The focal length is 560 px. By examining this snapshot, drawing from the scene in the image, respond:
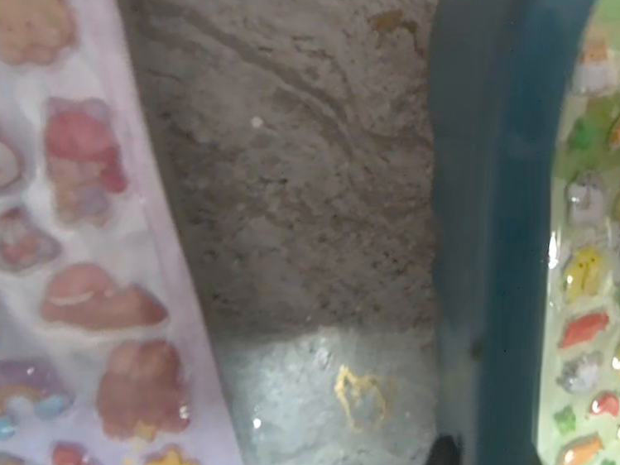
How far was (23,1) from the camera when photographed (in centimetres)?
9.4

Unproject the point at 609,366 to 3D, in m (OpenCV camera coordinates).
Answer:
(0.072, 0.032, 0.127)

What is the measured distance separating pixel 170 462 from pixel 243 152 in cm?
5.7

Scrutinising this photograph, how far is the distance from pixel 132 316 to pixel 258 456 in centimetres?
3.9

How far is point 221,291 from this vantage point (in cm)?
11.6

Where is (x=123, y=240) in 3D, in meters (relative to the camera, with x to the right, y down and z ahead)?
(-0.029, 0.000, 0.110)

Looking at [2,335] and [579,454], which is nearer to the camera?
[2,335]

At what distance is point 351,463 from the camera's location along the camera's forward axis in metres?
0.135

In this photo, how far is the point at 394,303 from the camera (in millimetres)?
121

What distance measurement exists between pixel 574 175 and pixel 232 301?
7.2 centimetres

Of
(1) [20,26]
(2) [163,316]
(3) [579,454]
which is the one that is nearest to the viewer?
(1) [20,26]

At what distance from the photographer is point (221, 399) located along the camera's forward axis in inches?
4.61

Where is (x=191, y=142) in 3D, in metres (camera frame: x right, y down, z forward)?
(-0.019, -0.015, 0.105)

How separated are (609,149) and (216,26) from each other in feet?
0.261

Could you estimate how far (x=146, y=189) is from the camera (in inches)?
4.13

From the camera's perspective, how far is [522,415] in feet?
0.220

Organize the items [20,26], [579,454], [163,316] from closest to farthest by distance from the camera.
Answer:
1. [20,26]
2. [163,316]
3. [579,454]

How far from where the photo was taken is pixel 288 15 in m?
0.098

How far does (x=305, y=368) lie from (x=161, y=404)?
26 mm

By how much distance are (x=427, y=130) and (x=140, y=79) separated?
4.9 cm

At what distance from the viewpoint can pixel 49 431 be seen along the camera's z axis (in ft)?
0.402

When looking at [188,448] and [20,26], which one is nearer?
[20,26]
